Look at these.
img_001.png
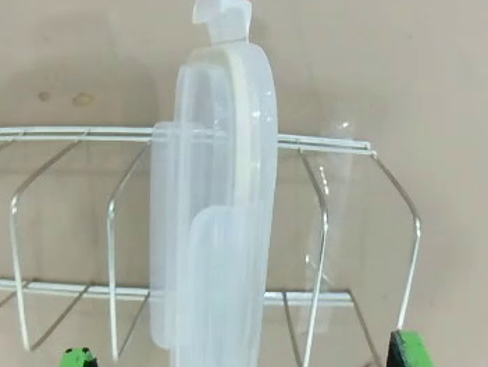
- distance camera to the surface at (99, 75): 26 cm
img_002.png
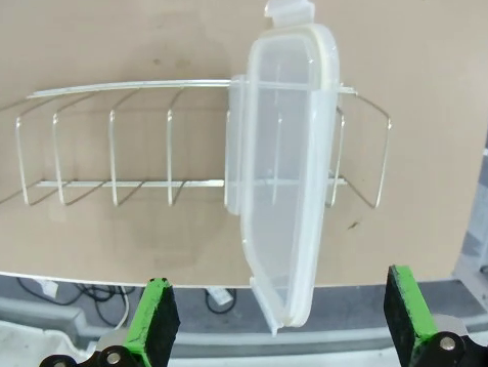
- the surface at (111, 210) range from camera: 35 cm
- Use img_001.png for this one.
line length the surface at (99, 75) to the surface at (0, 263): 13 cm
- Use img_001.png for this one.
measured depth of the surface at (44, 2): 25 cm
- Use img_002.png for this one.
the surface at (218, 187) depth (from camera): 35 cm
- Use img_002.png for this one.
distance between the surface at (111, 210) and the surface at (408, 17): 34 cm
